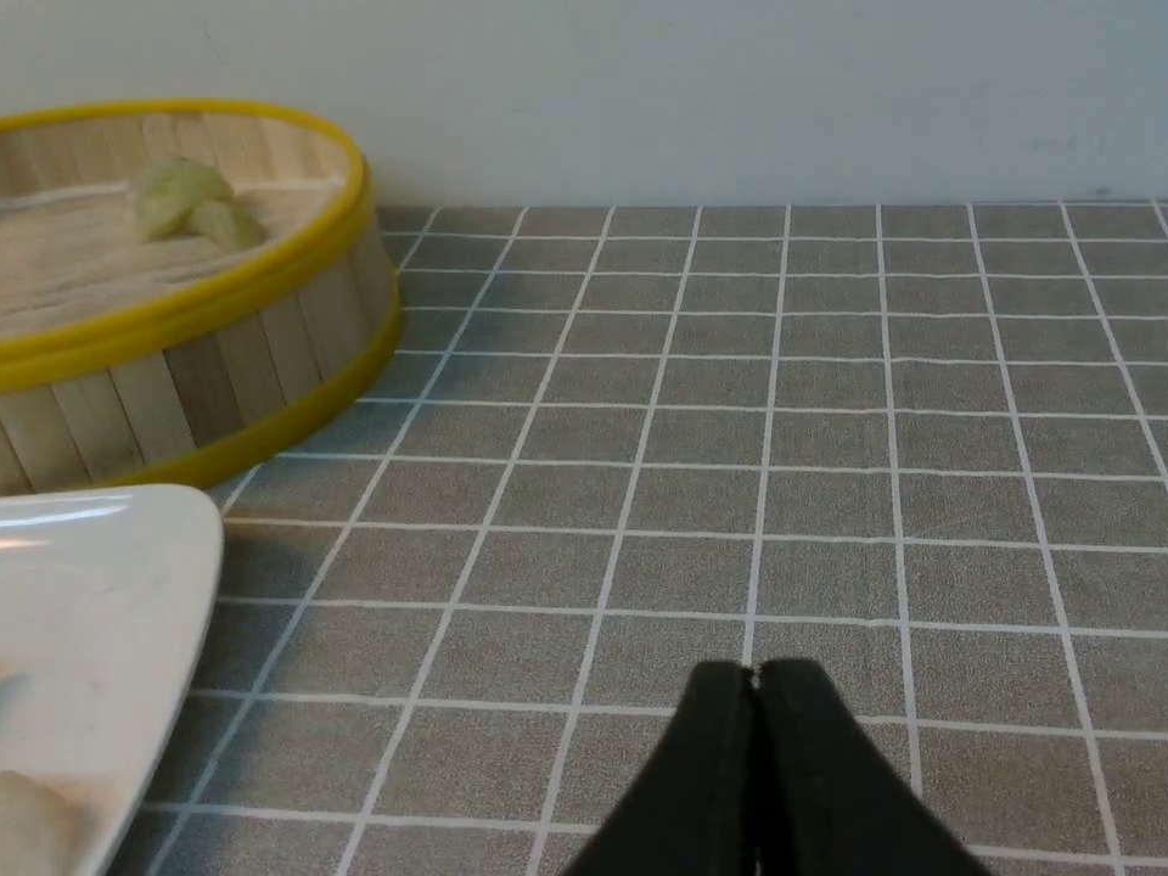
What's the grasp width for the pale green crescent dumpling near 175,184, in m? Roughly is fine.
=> 0.04 m
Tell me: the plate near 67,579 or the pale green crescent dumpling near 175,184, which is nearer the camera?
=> The plate
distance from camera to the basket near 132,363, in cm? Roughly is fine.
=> 38 cm
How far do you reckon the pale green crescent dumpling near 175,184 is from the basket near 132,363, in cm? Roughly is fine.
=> 18 cm
